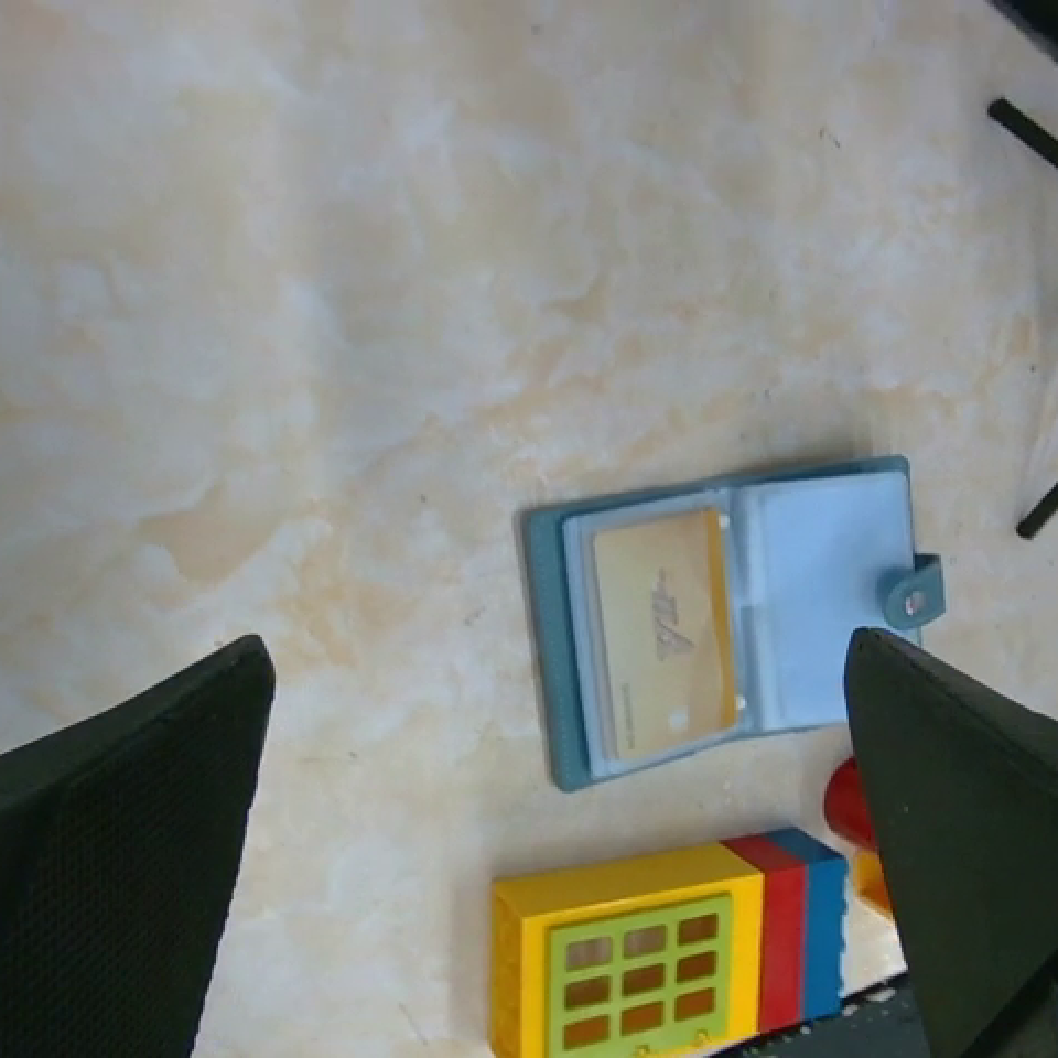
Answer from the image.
Prompt: Tell me the x, y and z of the tan-yellow card as seen from the camera, in cm, with x right, y down, z forward.
Response: [3.3, 1.0, 34.6]

